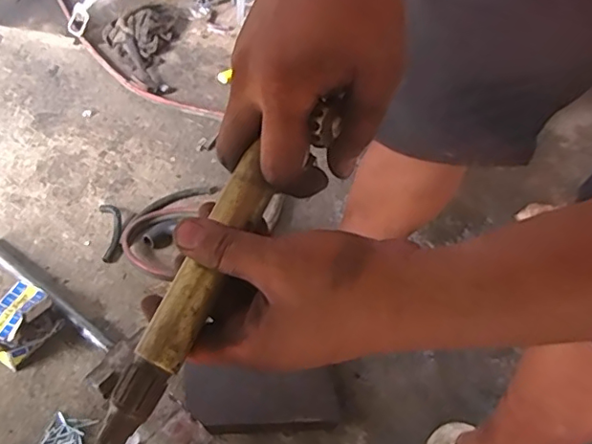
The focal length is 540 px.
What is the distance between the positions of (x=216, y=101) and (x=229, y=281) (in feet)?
3.874

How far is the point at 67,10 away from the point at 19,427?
1325mm

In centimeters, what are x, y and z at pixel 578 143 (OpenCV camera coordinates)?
(61.8, -17.2, 139.2)

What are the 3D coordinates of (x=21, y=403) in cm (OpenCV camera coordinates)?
(-49.1, 32.5, 86.9)

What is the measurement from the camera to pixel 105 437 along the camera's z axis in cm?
27.0

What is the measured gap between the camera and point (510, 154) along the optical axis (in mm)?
710

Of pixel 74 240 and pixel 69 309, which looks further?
pixel 74 240

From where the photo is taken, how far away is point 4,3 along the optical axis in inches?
66.09

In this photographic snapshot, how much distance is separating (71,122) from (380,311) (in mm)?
1288

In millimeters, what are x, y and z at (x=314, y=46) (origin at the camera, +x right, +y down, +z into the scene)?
(7, -90, 294)

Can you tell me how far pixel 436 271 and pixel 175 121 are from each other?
48.45 inches

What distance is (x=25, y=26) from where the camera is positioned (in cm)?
160.1

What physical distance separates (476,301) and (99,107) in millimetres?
1329

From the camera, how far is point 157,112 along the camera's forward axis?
1415 millimetres

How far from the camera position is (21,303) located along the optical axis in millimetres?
902

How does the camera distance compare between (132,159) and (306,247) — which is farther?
(132,159)

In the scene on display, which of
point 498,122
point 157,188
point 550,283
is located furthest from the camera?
point 157,188

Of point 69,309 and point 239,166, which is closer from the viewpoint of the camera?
point 239,166

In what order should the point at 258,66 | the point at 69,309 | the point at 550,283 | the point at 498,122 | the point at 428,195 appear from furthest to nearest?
the point at 69,309, the point at 428,195, the point at 498,122, the point at 258,66, the point at 550,283

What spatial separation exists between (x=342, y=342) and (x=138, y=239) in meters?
0.927

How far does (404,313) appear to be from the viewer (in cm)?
26.3

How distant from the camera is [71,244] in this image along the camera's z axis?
3.629ft

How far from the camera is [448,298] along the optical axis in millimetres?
262
